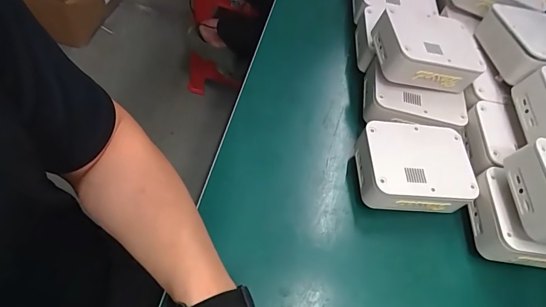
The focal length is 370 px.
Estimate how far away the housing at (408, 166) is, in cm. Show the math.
Opposite edges: (356, 169), (473, 170)
True span: about 14.4 cm
Apparent span = sqrt((473 - 356)^2 + (170 - 169)^2) = 117 px
Depth = focal length * true span / apparent span = 370 * 14.4 / 117 = 45.5 cm
